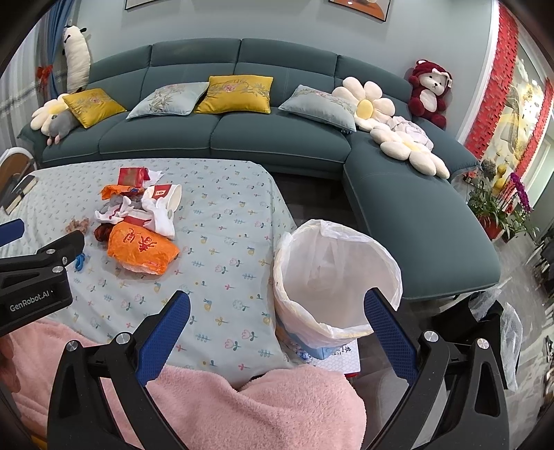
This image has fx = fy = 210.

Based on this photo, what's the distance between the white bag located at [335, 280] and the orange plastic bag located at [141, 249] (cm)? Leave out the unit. 45.4
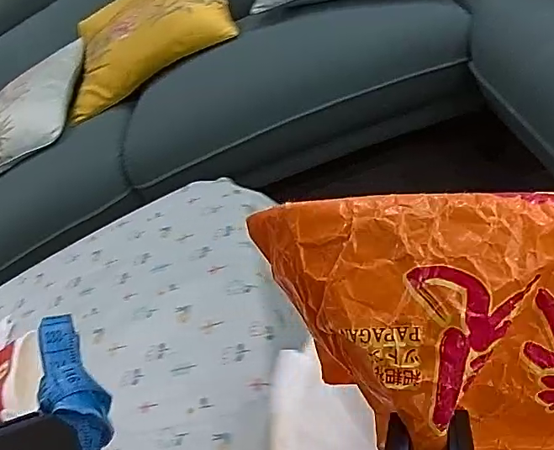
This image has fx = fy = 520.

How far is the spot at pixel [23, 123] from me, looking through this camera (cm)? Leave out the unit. 110.6
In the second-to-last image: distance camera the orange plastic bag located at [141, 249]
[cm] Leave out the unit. 32.0
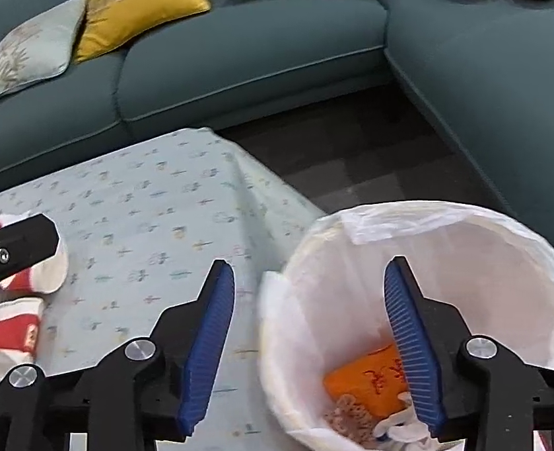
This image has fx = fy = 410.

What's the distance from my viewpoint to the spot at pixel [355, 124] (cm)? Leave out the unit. 121.5
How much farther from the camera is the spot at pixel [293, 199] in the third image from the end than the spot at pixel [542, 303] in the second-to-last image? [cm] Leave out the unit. 115.1
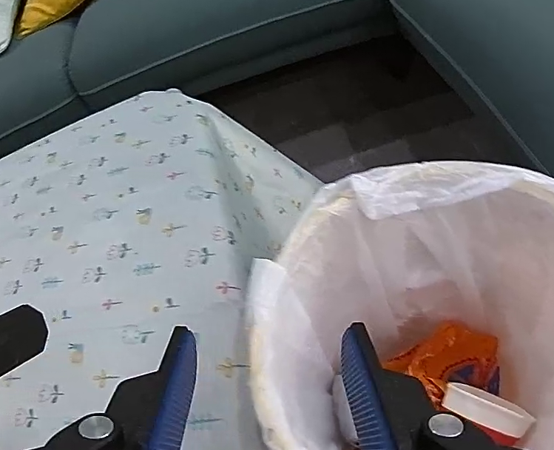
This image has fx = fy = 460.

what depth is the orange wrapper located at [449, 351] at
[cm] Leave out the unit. 41.0
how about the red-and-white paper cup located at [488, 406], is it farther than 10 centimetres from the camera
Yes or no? yes
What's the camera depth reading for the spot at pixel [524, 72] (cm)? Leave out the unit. 51.0
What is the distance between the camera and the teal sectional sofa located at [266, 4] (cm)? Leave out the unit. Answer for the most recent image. 83.0
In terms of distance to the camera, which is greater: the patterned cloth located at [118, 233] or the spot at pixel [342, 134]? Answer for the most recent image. spot at pixel [342, 134]
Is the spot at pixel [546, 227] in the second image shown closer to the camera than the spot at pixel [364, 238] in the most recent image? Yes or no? yes
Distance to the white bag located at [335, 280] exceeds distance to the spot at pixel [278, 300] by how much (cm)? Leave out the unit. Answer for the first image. 19.5
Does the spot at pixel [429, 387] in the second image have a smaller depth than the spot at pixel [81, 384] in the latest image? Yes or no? yes
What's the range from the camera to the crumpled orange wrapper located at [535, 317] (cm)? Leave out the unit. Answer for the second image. 9.9
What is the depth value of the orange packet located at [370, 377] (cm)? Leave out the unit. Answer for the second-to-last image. 46.2
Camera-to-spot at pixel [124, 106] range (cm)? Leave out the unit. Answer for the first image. 110.8
